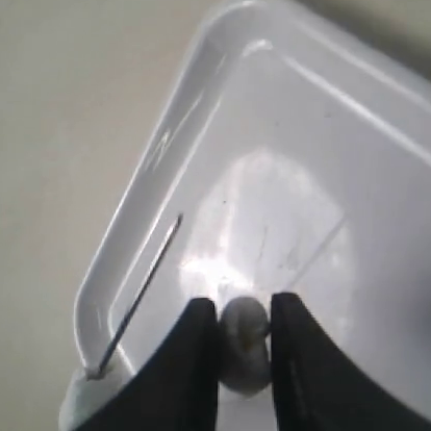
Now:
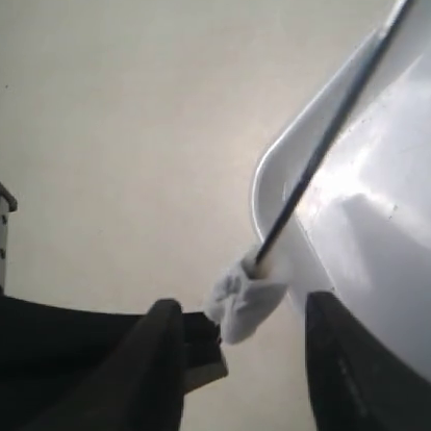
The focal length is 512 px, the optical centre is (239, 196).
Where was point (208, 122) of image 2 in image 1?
[36, 266]
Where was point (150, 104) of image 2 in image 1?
out of view
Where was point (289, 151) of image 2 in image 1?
[97, 285]
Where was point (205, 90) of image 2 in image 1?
[29, 236]
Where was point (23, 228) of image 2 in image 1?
out of view
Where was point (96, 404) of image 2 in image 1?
on the gripper
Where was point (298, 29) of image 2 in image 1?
[88, 176]
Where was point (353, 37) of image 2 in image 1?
[126, 180]
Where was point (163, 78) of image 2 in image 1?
out of view
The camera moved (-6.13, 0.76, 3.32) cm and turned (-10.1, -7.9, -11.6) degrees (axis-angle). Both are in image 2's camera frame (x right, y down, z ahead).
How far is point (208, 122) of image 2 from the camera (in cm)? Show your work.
Match in image 1: (36, 266)
Lens distortion: small
Corrected for the turn = (36, 266) rotated by (10.1, 7.9, 11.6) degrees = (113, 141)
Parallax in x = 113 - 208 = -95 px
Pixels from centre = 113 - 239 = -126 px
Depth = (focal length * move right - pixels from centre * move ahead) / parallax = (512 * (-6.13) - (-126) * 3.32) / (-95) = (-3138.56 - (-418.32)) / (-95) = -2720.24 / (-95) = 28.6 cm
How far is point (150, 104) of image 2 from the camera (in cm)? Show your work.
Match in image 1: out of view, so can't triangulate
Depth by eye ≈ 34.2 cm
